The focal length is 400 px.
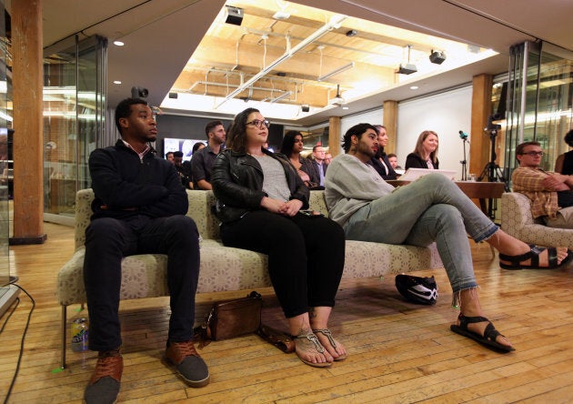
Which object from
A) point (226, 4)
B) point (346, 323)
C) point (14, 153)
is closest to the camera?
point (346, 323)

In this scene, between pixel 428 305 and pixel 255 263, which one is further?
pixel 428 305

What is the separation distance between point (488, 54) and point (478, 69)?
0.68m

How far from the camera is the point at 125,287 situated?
152cm

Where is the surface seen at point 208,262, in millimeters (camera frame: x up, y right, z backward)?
(-247, -318, -1652)

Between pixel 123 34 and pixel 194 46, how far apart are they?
1003 mm

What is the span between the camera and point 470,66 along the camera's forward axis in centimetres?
689

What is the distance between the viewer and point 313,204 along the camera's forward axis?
2.46 m

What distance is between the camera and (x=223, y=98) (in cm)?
1159

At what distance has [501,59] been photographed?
6445 millimetres

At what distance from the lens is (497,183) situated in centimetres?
374

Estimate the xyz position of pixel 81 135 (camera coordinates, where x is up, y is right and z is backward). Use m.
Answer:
(0.97, -2.98, -5.88)

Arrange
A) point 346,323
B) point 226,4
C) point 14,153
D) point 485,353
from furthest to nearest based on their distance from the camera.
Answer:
point 226,4 → point 14,153 → point 346,323 → point 485,353

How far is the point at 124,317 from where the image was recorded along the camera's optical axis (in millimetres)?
2047

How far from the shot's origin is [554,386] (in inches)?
55.6

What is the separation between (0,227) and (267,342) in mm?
1683

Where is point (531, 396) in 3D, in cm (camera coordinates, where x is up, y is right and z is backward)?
(-64, 81, -134)

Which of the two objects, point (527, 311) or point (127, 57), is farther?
point (127, 57)

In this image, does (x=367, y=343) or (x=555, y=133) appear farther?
(x=555, y=133)

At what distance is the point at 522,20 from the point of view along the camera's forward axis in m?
4.84

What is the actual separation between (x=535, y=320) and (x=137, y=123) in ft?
7.18

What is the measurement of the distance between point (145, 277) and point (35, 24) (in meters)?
3.97

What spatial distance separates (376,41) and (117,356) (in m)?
7.12
